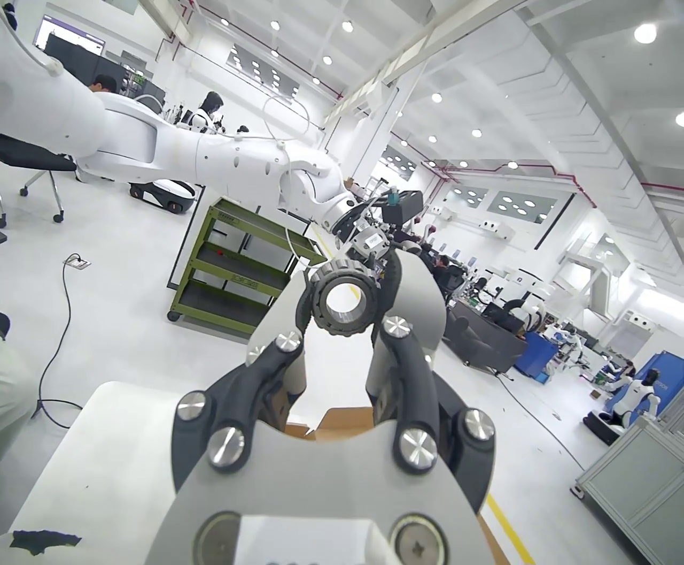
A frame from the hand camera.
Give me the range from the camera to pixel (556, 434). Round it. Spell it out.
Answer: Two hundred fifty-four centimetres.
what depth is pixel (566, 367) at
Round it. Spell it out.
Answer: Five hundred twenty-three centimetres.
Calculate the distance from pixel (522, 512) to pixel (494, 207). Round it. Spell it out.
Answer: Seven hundred sixty-two centimetres.
